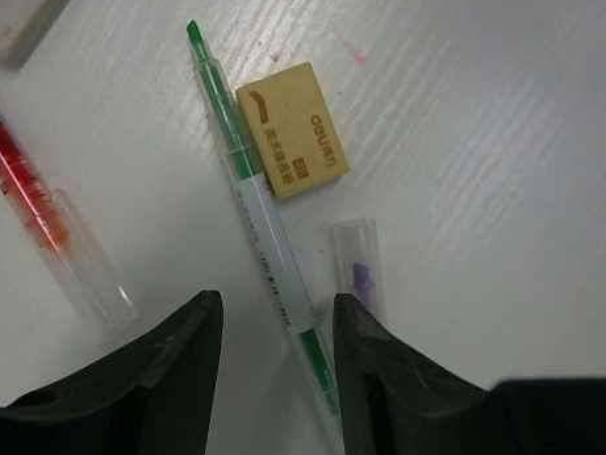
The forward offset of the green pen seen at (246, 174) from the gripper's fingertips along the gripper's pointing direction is 1 inch.
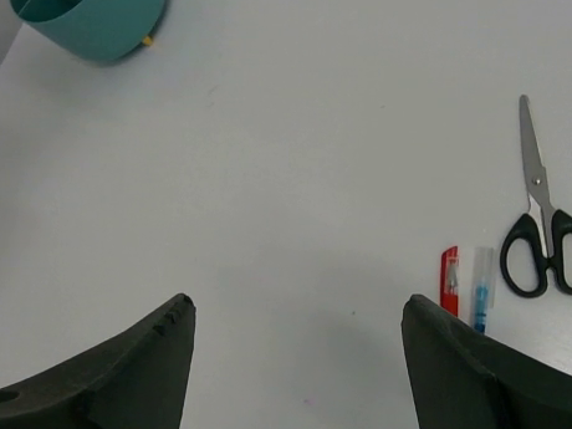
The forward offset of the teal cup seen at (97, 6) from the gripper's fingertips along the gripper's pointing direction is 15 inches.
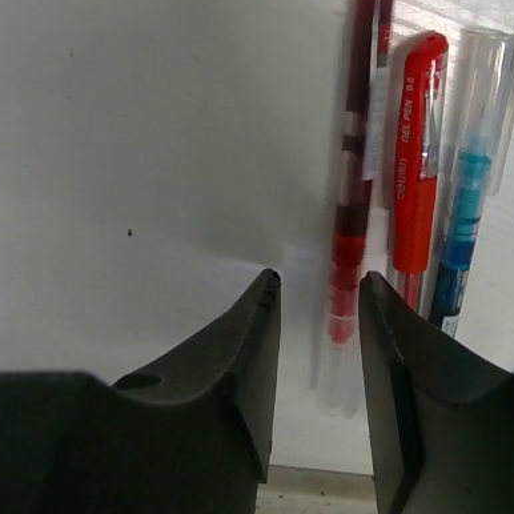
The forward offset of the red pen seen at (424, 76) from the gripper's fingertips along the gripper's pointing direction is 1 inch.
